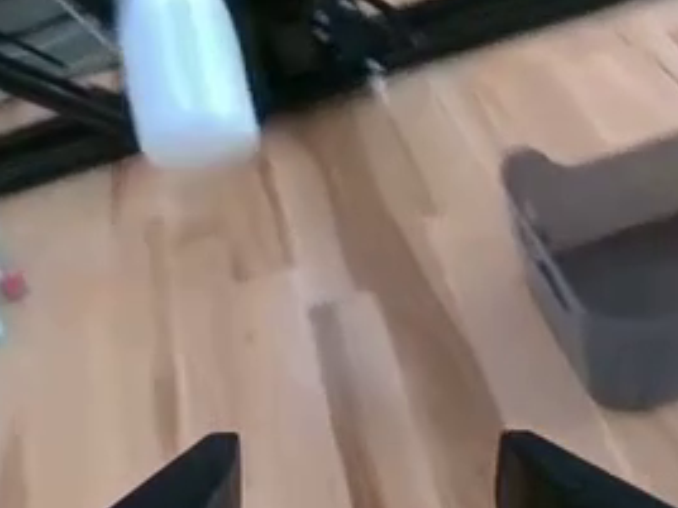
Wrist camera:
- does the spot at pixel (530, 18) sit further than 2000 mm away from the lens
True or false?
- False.
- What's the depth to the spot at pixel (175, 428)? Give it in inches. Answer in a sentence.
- Measured from the camera, the spot at pixel (175, 428) is 18.6 in away.
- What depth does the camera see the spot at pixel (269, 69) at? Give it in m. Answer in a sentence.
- Looking through the camera, the spot at pixel (269, 69) is about 0.677 m away.
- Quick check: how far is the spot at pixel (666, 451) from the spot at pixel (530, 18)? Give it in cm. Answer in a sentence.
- The Euclidean distance from the spot at pixel (666, 451) to the spot at pixel (530, 18) measures 39.9 cm.
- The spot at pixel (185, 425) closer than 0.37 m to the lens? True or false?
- False.
